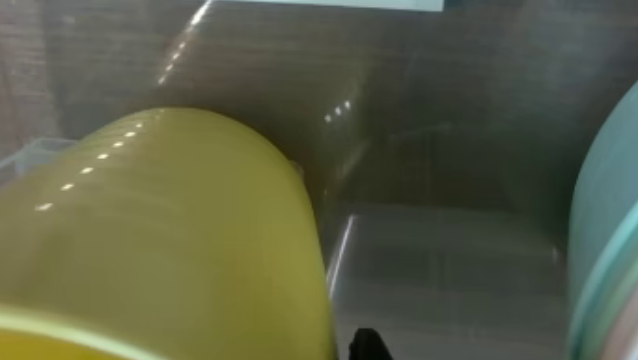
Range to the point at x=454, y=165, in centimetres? 14 centimetres
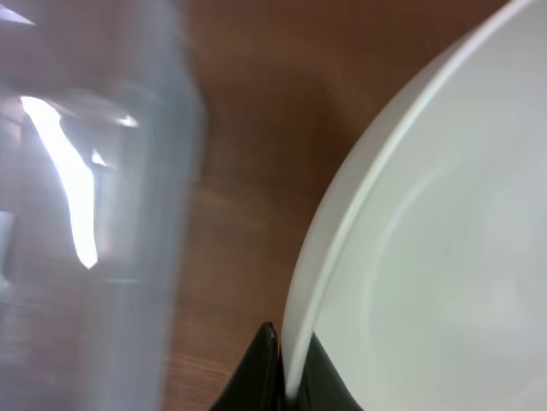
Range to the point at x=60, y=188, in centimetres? 28 centimetres
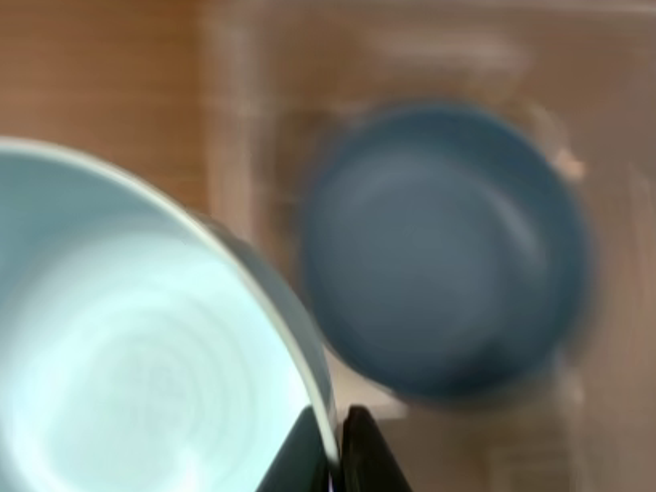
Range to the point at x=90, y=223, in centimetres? 13 centimetres
